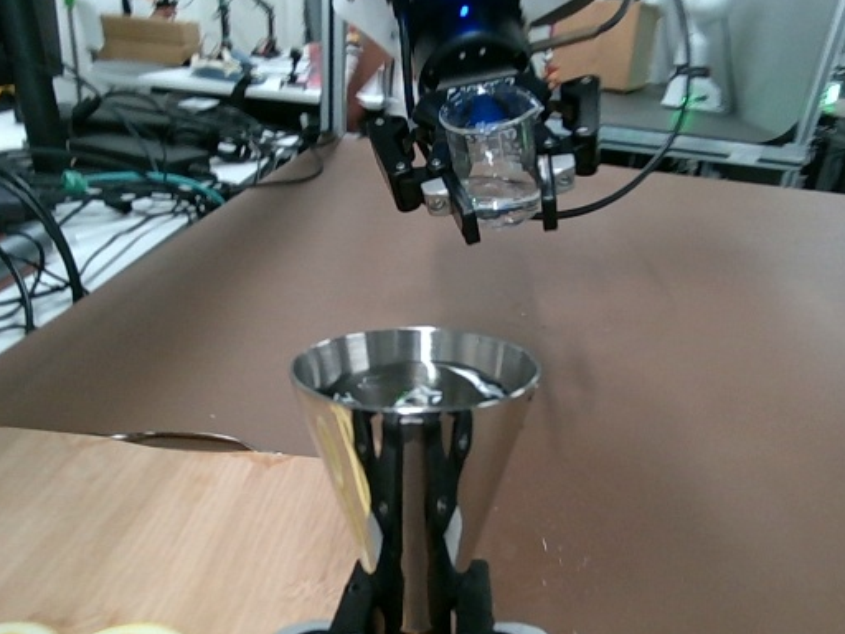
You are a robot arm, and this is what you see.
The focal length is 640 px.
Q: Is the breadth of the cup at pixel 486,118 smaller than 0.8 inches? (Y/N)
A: N
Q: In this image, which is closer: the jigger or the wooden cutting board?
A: the jigger
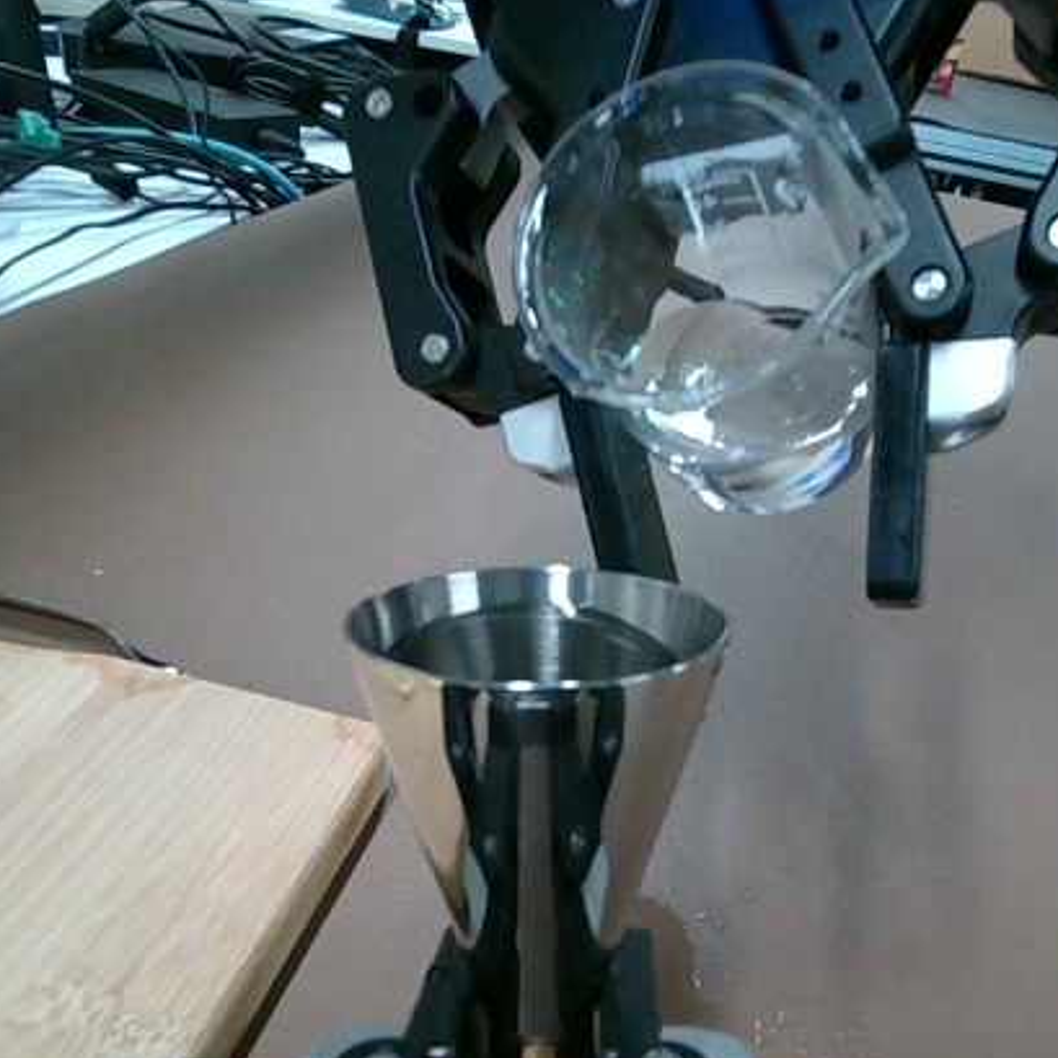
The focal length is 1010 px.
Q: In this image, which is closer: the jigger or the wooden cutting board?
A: the jigger
